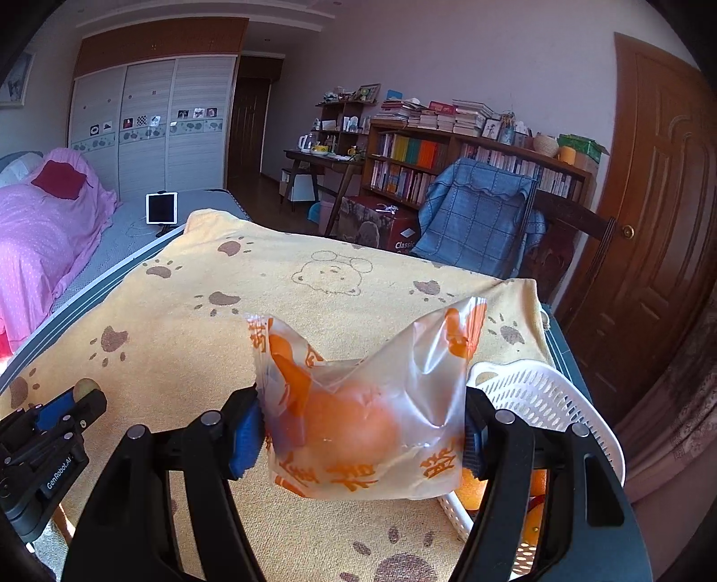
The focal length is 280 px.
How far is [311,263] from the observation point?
1.380 feet

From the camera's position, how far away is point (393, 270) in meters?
0.438

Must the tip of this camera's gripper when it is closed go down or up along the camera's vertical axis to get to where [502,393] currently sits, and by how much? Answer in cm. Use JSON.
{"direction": "down", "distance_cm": 5.3}

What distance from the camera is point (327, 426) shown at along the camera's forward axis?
7.8 cm

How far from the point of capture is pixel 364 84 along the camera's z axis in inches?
83.98

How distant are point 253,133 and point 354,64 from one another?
3.140m

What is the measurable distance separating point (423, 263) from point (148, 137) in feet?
12.434

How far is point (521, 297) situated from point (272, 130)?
520.3 centimetres

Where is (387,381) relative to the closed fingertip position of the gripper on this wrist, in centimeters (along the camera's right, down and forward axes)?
(0.9, -0.9, -4.6)

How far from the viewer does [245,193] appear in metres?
3.565

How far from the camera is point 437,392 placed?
0.269ft

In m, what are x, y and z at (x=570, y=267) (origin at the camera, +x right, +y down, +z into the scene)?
(1.137, -0.143, 1.134)

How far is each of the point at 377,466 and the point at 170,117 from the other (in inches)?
155.49

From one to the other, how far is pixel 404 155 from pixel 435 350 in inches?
79.18

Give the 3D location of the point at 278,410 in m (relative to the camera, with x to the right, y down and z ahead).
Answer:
(-0.026, 0.039, 0.083)

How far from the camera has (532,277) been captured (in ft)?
3.407

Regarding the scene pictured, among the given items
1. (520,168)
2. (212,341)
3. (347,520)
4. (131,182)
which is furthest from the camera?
(131,182)

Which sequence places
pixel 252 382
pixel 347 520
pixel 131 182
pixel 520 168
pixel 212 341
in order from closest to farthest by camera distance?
pixel 347 520, pixel 252 382, pixel 212 341, pixel 520 168, pixel 131 182

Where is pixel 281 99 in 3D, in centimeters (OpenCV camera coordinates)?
(-130.1, -340.3, 383.1)

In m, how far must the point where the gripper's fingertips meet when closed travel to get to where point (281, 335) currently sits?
0.051

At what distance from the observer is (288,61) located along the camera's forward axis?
347.3 cm

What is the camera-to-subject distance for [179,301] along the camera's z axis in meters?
0.303

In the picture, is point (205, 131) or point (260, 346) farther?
point (205, 131)

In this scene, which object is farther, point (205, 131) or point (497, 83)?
point (205, 131)

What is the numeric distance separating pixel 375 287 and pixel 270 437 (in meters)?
0.327

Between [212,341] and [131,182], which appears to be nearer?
[212,341]

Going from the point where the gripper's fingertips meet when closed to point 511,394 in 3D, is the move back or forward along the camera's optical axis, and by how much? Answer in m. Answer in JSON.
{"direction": "forward", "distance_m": 0.089}
